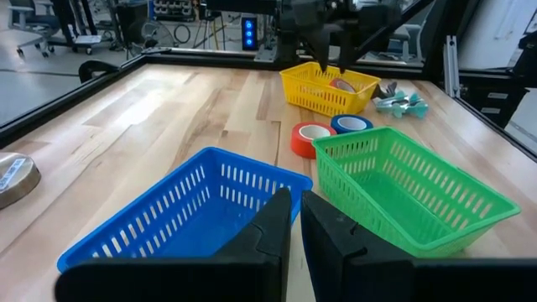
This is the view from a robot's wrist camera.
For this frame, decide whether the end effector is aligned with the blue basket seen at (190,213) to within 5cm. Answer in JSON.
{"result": false}
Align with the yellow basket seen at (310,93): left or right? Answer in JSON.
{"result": "right"}
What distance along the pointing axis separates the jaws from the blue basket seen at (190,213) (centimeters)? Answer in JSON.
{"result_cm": 13.3}
